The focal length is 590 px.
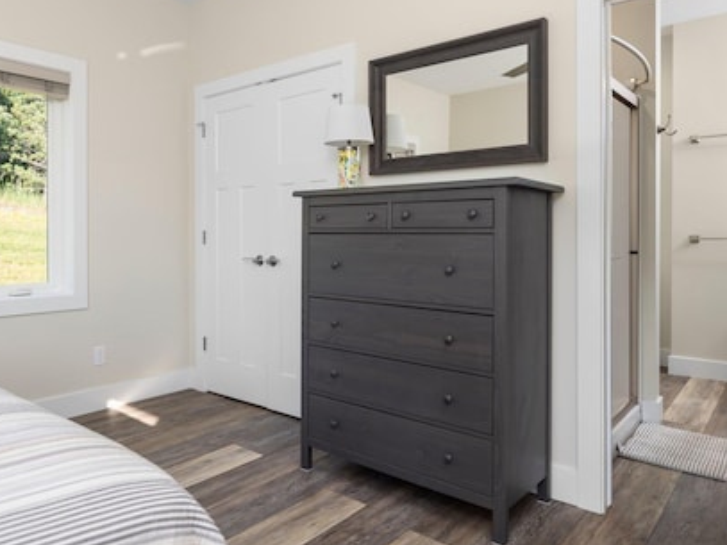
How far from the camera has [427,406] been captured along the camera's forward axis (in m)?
2.23

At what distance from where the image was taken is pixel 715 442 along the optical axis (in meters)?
3.16

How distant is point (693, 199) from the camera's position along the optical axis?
4.52 m

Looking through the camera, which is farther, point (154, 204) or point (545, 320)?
point (154, 204)

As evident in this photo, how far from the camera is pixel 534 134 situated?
2385 millimetres

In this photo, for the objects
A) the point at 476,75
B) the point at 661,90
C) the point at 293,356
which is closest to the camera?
the point at 476,75

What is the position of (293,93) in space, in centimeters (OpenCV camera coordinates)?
(-40, -102, 326)

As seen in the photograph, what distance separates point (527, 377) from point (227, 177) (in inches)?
88.8

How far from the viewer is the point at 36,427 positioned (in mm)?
1002

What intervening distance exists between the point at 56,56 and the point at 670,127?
4251 millimetres

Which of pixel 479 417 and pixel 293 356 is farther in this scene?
pixel 293 356

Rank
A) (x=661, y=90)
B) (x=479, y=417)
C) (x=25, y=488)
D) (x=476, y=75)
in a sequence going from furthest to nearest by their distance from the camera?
(x=661, y=90) > (x=476, y=75) > (x=479, y=417) > (x=25, y=488)

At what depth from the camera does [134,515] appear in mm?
791

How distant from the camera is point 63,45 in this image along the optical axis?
3.14 metres

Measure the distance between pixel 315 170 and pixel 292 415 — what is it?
4.57 feet

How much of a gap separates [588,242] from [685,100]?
9.56 ft

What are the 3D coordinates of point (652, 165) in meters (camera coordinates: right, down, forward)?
(1.59, -0.60, 3.36)

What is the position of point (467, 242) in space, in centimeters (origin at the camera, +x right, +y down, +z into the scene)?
(36, -11, 210)

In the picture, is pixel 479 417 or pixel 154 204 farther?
pixel 154 204

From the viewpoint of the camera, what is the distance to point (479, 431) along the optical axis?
211 cm

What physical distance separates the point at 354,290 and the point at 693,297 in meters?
3.24

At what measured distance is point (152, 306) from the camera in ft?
12.2

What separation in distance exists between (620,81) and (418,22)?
1.23 metres
